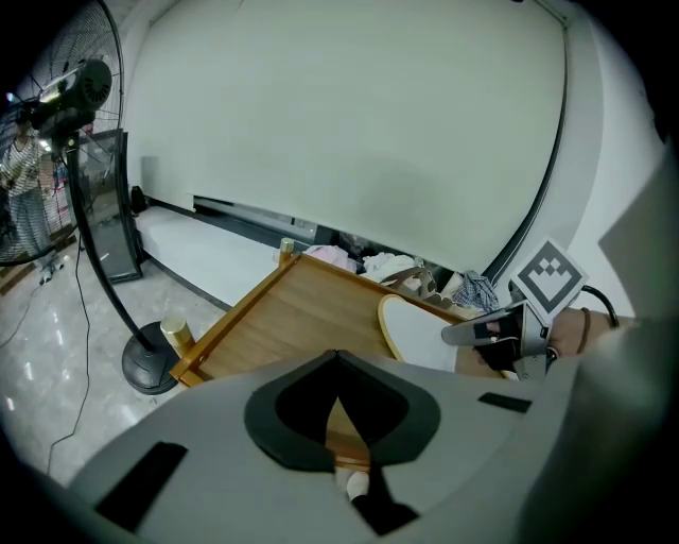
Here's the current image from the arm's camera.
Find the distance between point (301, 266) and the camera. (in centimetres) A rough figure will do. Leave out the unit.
32

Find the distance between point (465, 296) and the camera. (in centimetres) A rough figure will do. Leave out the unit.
60

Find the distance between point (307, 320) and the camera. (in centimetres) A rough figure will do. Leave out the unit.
22

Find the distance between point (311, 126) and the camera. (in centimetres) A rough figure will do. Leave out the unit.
48

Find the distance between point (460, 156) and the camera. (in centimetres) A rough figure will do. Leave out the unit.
43

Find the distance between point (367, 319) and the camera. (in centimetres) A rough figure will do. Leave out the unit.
26

